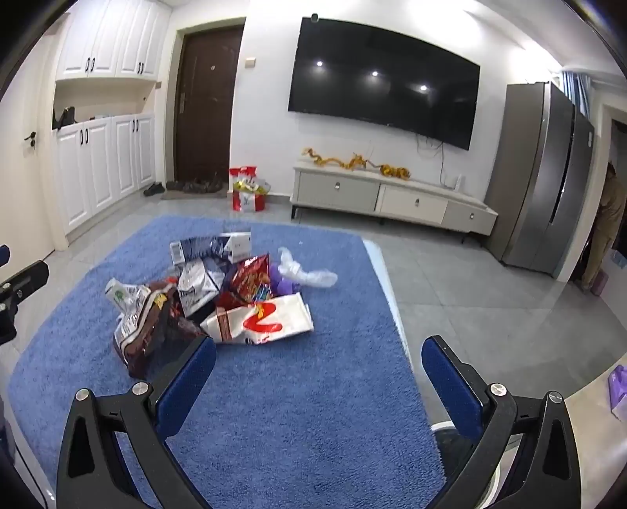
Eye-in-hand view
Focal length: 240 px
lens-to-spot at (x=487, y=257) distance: 171 centimetres
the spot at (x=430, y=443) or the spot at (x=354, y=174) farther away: The spot at (x=354, y=174)
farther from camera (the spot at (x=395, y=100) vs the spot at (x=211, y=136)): The spot at (x=211, y=136)
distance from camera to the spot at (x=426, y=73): 128 centimetres
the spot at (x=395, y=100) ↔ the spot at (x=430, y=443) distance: 197 centimetres
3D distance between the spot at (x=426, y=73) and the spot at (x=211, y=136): 222 centimetres
